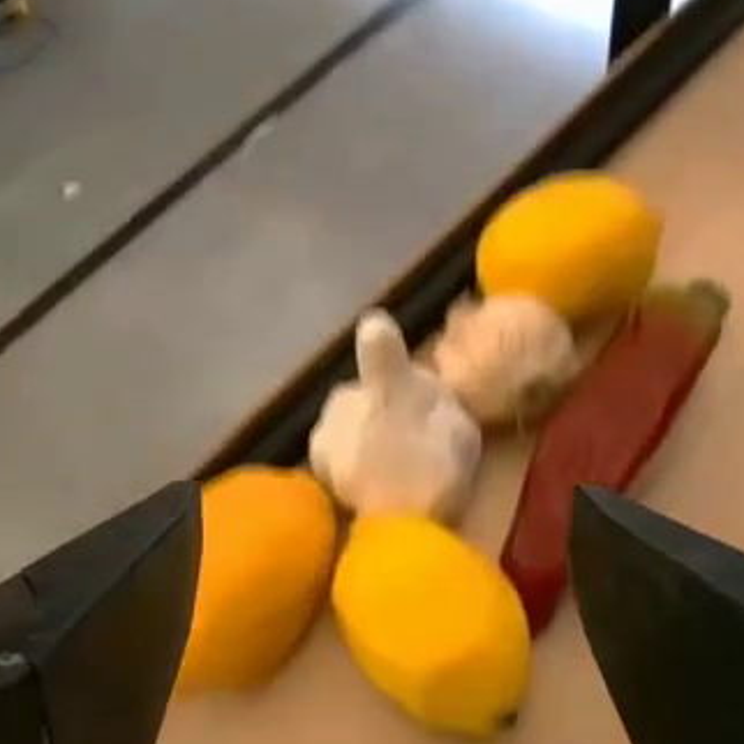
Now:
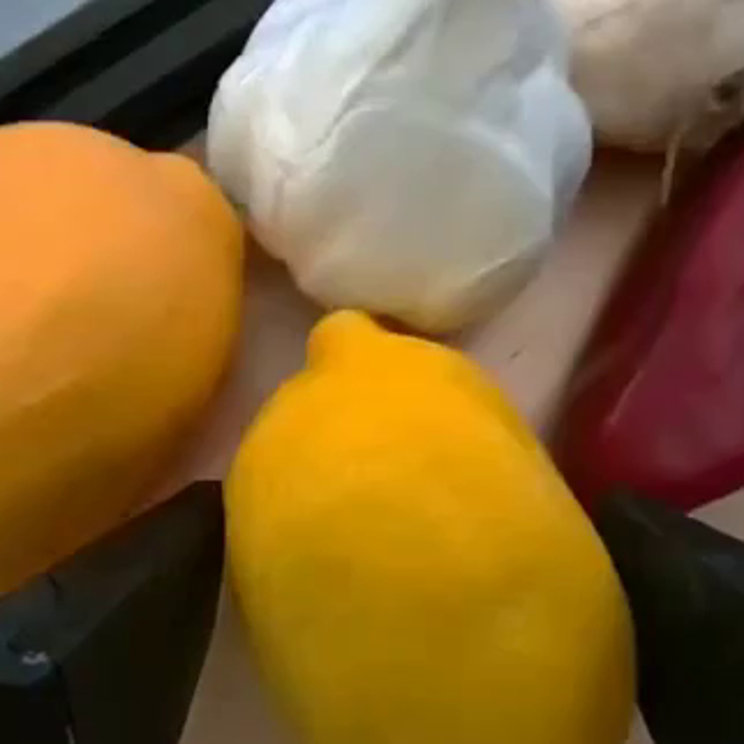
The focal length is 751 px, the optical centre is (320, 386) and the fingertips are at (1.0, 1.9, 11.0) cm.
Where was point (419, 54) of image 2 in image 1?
[381, 414]
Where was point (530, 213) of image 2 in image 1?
[443, 464]
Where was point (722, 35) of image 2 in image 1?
[517, 372]
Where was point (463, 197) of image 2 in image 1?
[413, 464]
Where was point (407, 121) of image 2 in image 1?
[383, 440]
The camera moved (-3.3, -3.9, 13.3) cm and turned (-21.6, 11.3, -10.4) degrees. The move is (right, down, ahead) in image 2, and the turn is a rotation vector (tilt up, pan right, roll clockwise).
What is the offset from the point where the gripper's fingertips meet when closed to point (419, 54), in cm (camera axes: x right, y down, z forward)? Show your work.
Same point in image 1: (381, 414)
Lens distortion: small
Corrected for the turn = (381, 414) rotated by (21.6, -11.3, 10.4) degrees = (251, 118)
Shift in x = 251 - 419 = -168 px
Pixels from centre = 251 - 320 = -69 px
Depth = (focal length × move right - pixels from centre × move ahead) / shift = (751 × (-3.3) - (-69) × 13.3) / (-168) = (-2478.3 - (-917.7)) / (-168) = -1560.6 / (-168) = 9.3 cm
Right of the camera = (x - centre x) × depth / focal length = (419 - 320) × 9.3 / 751 = 1.2 cm
Down from the camera = (y - centre y) × depth / focal length = (54 - 386) × 9.3 / 751 = -4.1 cm
From the fingertips = (right, down, depth) - fingertips = (1.2, -4.1, 9.3) - (1.0, 1.9, 11.0) = (0.2, -6.0, -1.7) cm
Would closing now pinch that exact spot? no
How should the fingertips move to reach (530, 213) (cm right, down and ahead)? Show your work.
Same point in image 1: (443, 464)
Lens distortion: small
Corrected for the turn = (443, 464) rotated by (21.6, -11.3, 10.4) degrees = (304, 185)
Shift in x = 304 - 530 = -226 px
Pixels from centre = 304 - 320 = -16 px
Depth = (focal length × move right - pixels from centre × move ahead) / shift = (751 × (-3.3) - (-16) × 13.3) / (-226) = (-2478.3 - (-212.8)) / (-226) = -2265.5 / (-226) = 10.0 cm
Right of the camera = (x - centre x) × depth / focal length = (530 - 320) × 10.0 / 751 = 2.8 cm
Down from the camera = (y - centre y) × depth / focal length = (213 - 386) × 10.0 / 751 = -2.3 cm
From the fingertips = (right, down, depth) - fingertips = (2.8, -2.3, 10.0) - (1.0, 1.9, 11.0) = (1.8, -4.2, -1.0) cm
Would closing now pinch that exact spot? no
